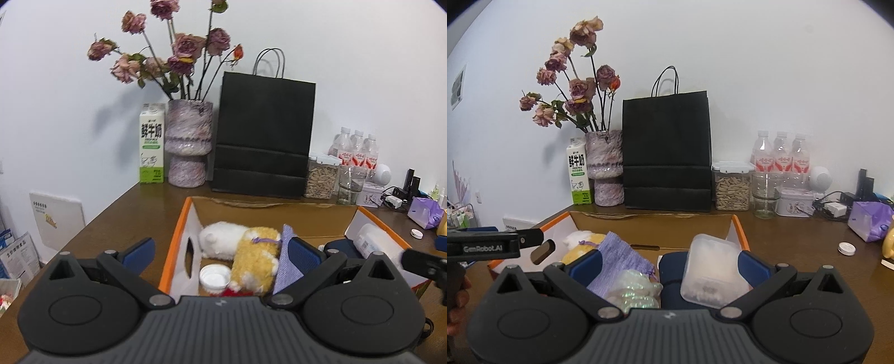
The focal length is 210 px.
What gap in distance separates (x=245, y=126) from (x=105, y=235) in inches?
16.17

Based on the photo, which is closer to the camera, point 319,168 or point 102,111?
point 319,168

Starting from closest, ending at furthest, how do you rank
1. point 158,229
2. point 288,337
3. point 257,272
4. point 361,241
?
point 288,337 → point 257,272 → point 361,241 → point 158,229

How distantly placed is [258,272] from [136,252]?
144 millimetres

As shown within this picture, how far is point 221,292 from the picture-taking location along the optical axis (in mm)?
217

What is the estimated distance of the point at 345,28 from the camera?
472 mm

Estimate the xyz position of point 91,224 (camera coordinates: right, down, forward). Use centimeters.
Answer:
(-25.2, 7.2, 34.2)

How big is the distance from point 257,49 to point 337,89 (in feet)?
0.953

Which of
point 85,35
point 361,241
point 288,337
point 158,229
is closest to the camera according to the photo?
point 288,337

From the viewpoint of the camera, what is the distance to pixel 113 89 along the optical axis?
59.9 centimetres

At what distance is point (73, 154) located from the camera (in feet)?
2.234

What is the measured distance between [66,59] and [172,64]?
0.610m

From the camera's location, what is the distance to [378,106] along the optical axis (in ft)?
1.822

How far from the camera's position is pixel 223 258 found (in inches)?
10.97

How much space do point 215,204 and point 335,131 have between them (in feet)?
1.688

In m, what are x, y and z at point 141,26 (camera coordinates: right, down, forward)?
(-0.199, -0.396, 0.375)

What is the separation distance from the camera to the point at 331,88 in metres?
0.559

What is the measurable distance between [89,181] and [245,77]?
0.682 metres

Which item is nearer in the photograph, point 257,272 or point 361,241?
point 257,272

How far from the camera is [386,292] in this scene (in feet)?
0.161

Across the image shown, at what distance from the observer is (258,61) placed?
54.0cm

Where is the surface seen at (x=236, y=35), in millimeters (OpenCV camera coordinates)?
(44, -470, 526)

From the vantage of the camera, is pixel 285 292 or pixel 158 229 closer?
pixel 285 292
